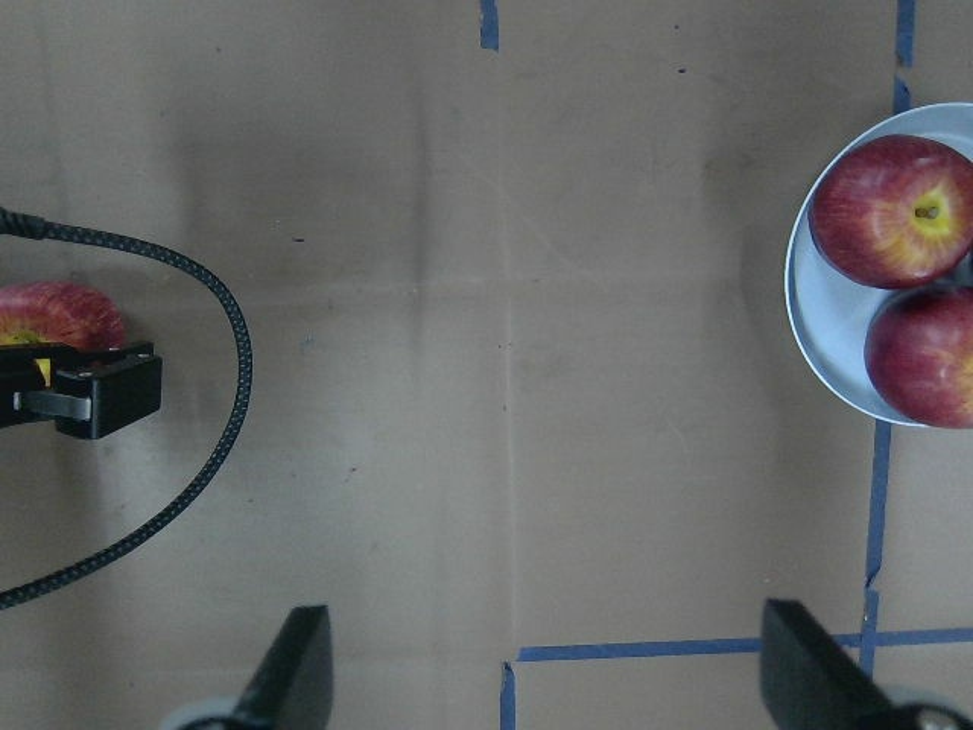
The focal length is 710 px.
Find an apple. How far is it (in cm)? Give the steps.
Position in the image: (890, 219)
Endpoints: (890, 136), (890, 288)
Size in pixels = 288 - 136 = 152 px
Actual size ≈ 7.7 cm
Distance from the camera = focal length * actual size / size in pixels = 710 * 7.7 / 152 = 36.0 cm
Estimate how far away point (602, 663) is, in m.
0.463
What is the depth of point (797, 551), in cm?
45.1
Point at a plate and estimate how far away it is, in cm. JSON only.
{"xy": [832, 311], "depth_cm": 41.7}
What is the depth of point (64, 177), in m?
0.404
